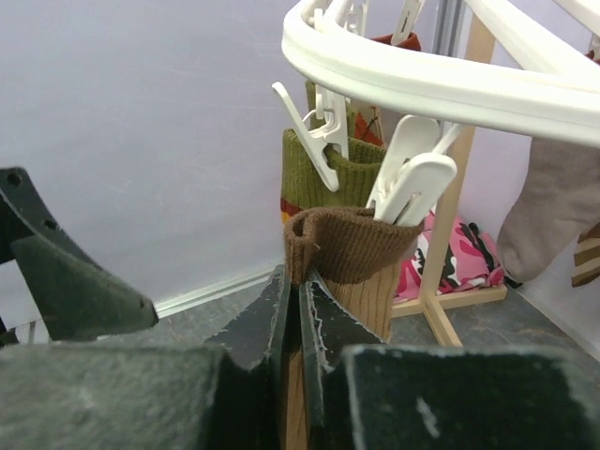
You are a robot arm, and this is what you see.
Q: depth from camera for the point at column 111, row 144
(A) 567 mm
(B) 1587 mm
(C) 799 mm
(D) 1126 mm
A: (A) 567 mm
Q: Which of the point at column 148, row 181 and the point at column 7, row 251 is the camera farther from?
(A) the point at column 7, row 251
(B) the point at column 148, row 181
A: (B) the point at column 148, row 181
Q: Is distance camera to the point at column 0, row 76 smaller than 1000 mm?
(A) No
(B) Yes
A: (B) Yes
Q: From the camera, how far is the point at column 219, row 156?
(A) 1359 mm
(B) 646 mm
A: (B) 646 mm
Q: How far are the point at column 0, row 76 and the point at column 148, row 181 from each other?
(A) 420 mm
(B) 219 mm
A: (B) 219 mm
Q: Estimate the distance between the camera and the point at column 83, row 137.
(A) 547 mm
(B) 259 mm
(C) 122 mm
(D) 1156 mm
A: (A) 547 mm
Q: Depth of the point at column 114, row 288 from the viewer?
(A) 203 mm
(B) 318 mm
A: (A) 203 mm
